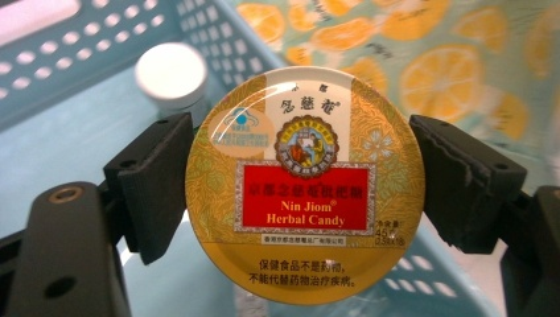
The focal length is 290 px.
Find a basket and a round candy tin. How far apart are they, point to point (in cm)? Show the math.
Basket: at (77, 108), depth ≈ 21.5 cm
Round candy tin: at (305, 168), depth ≈ 7.4 cm
Gap in the image plane ≈ 16.5 cm
Depth gap = 21.5 − 7.4 = 14.1 cm
Total distance = √(gap in the image plane² + depth gap²) = √(16.5² + 14.1²) = 21.7 cm
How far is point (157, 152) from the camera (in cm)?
7.3
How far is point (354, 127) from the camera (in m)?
0.075
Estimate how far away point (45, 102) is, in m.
0.214
